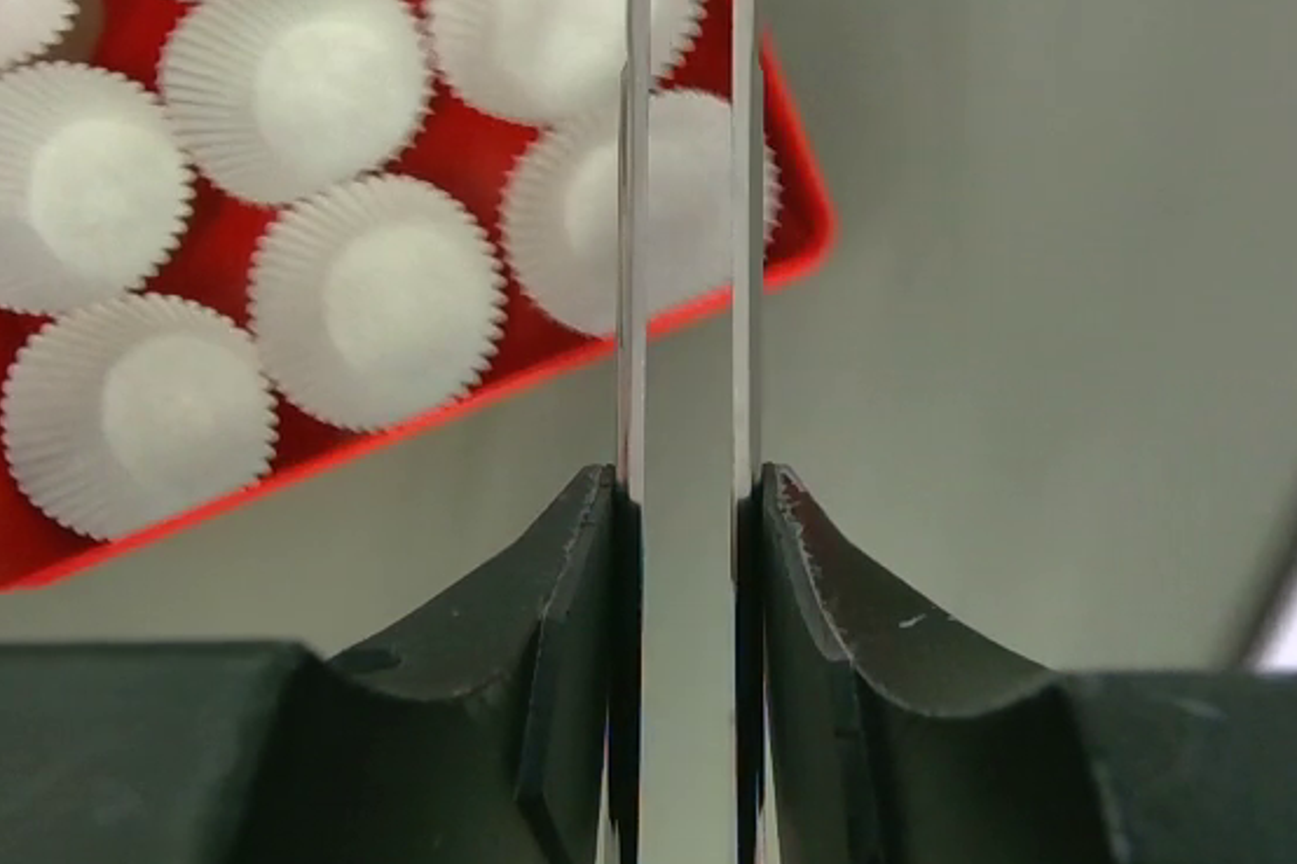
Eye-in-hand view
**open gripper how much for the paper cup at (375, 298) in cm?**
Around 7.7 cm across.

**What's the depth to the paper cup at (375, 298) in cm?**
Approximately 27.4 cm.

**How far is the paper cup at (375, 298) away from the red box at (5, 544) in cm?**
About 11.9 cm, straight-line.

